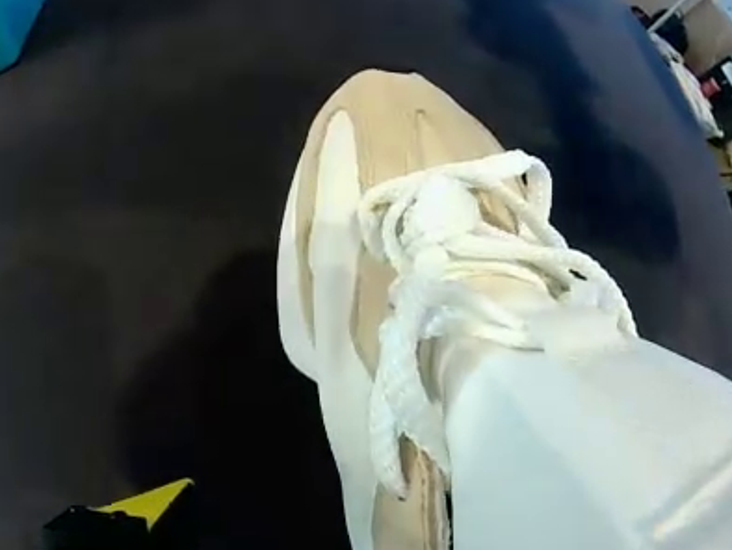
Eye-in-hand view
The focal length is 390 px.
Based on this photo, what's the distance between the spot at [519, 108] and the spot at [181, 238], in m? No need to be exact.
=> 0.21 meters.
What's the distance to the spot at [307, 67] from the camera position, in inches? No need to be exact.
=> 8 inches.
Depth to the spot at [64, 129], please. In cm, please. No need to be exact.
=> 16 centimeters.
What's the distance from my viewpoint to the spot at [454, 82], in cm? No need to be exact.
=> 22 centimeters.
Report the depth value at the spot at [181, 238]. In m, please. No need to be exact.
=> 0.16 meters.
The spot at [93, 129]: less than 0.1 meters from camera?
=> No.
